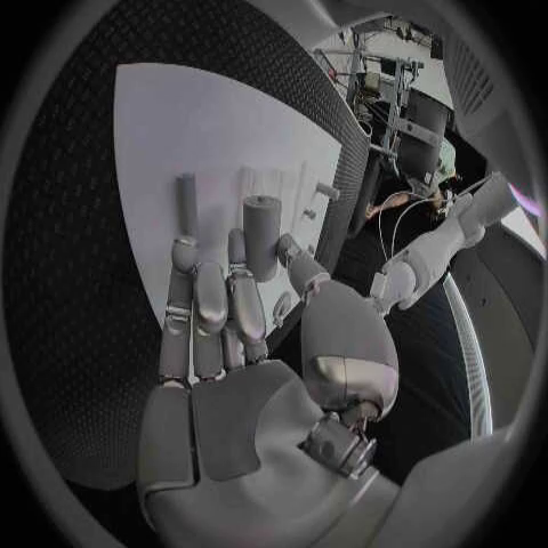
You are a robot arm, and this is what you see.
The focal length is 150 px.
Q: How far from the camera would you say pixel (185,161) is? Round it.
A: I'd estimate 10cm.
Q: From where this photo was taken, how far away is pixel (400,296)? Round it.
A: Around 28cm.
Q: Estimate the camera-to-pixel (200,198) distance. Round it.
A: Pixel (200,198) sits about 12cm away.
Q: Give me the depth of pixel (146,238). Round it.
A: I'd say 10cm.
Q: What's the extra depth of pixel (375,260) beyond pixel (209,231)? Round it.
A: It's 165cm deeper.
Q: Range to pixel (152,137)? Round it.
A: Approximately 7cm.
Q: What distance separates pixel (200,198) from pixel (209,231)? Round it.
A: Roughly 3cm.
